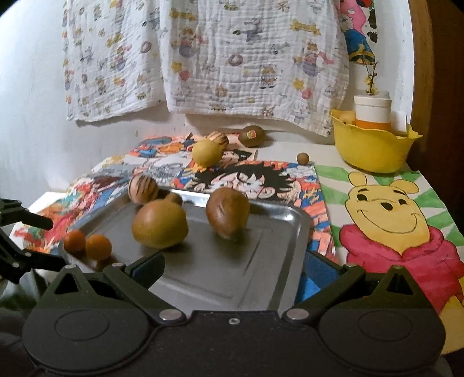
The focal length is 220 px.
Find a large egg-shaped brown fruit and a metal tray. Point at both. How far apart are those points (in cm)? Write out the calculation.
Large egg-shaped brown fruit: pixel (160, 225), depth ≈ 21.5 cm
Metal tray: pixel (210, 273), depth ≈ 21.0 cm
Gap across the image ≈ 7.1 cm
Depth gap = 21.5 - 21.0 = 0.5 cm
Straight-line distance = √(gap across the image² + depth gap²) = √(7.1² + 0.5²) = 7.1 cm
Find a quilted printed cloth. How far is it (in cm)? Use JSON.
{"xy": [274, 59], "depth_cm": 43.0}
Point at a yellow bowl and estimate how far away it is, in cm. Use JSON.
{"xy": [374, 151], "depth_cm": 33.2}
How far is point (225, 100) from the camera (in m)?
0.51
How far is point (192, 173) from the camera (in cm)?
42.3
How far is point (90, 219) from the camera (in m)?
0.28
